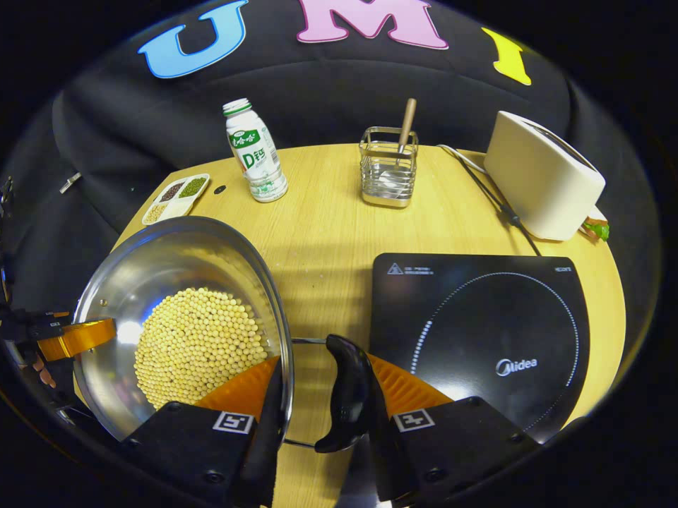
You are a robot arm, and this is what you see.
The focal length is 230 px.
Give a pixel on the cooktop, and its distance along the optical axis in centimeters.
(x=482, y=331), 15.8 cm
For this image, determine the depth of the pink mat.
Pink mat not visible.
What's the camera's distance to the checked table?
Not in the image.
